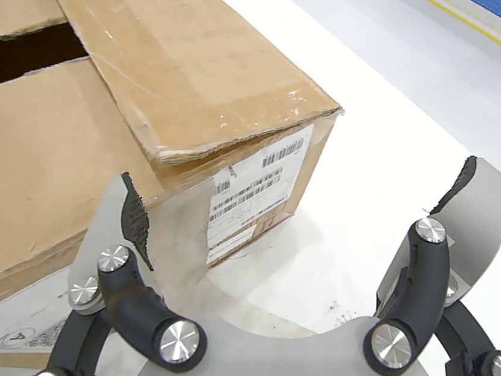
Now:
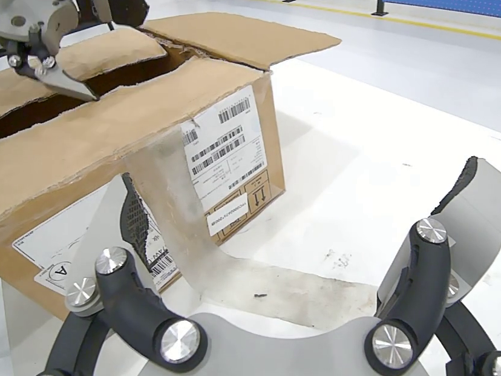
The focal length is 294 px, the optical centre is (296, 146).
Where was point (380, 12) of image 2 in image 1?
out of view
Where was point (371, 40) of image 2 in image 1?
[387, 7]
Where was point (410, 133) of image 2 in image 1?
[432, 172]
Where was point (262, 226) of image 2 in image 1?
[263, 254]
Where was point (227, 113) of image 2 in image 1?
[273, 157]
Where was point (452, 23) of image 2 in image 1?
[470, 16]
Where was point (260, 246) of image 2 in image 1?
[257, 281]
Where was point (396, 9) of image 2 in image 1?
out of view
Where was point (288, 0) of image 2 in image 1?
out of view
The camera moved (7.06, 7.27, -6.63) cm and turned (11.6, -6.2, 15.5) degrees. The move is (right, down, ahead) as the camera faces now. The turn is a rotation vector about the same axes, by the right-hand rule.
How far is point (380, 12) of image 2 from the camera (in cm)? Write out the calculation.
Same point in image 1: out of view, so can't triangulate
Depth ≈ 302.5 cm
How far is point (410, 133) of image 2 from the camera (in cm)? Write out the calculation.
Same point in image 1: (432, 172)
Lens distortion: small
With the camera's turn undone = (432, 172) rotated by (-11.6, 6.2, -15.5) degrees = (488, 191)
Disparity in x = 488 - 410 = 78 px
Pixels from centre = 488 - 296 = 192 px
Depth = (focal length * move right - pixels from centre * move ahead) / disparity = (294 * 7.06 - 192 * (-6.63)) / 78 = (2075.64 - (-1272.96)) / 78 = 3348.6 / 78 = 42.9 cm
